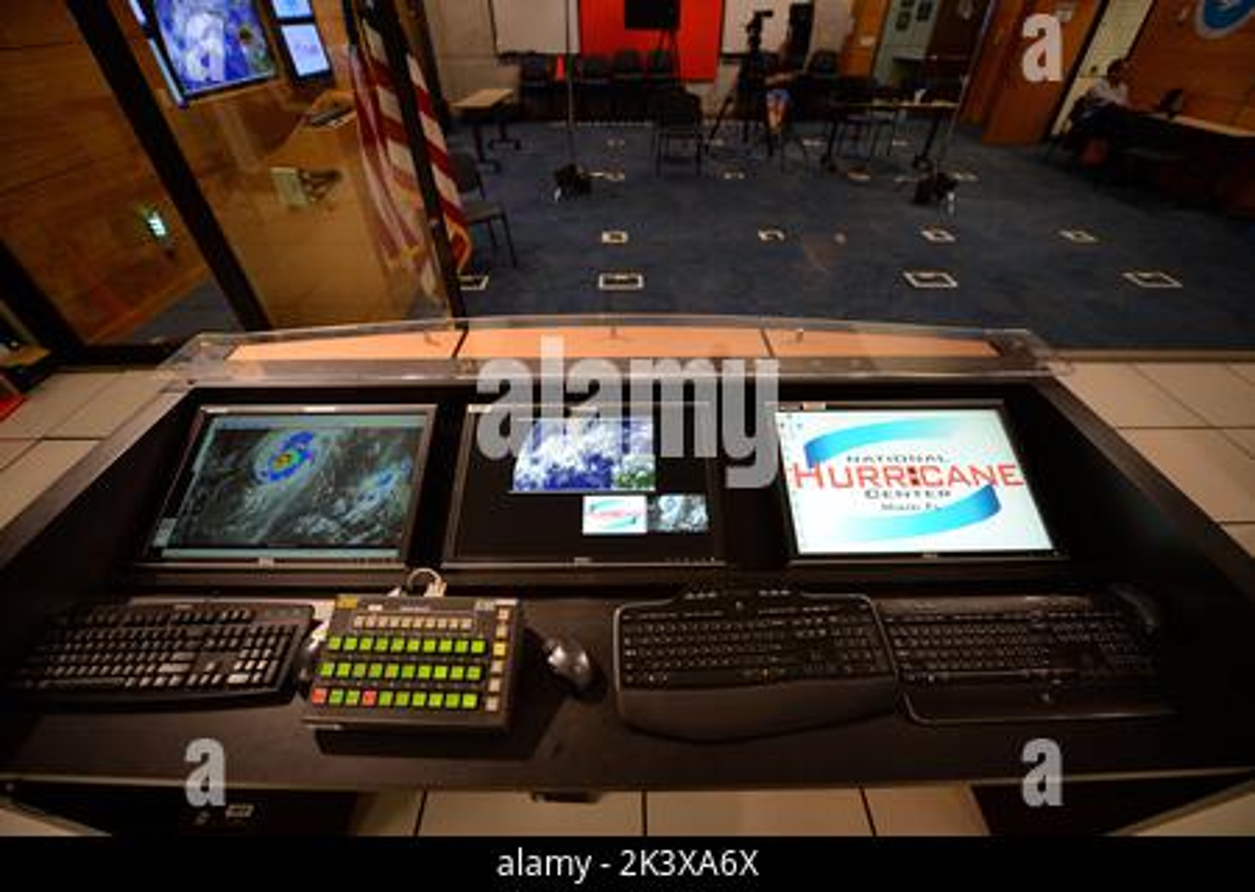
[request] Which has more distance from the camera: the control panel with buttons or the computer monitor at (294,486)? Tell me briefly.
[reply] The computer monitor, I'd say.
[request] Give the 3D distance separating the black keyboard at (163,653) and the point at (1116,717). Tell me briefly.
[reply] It comes to 1309 mm.
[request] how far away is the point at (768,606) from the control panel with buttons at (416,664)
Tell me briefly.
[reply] About 493 mm, straight-line.
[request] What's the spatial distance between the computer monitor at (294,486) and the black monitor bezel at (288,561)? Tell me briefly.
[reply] They're about 122 mm apart.
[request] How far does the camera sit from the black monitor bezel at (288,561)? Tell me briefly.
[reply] Estimated at 982 mm.
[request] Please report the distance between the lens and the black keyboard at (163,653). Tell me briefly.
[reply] I'd estimate 879 mm.
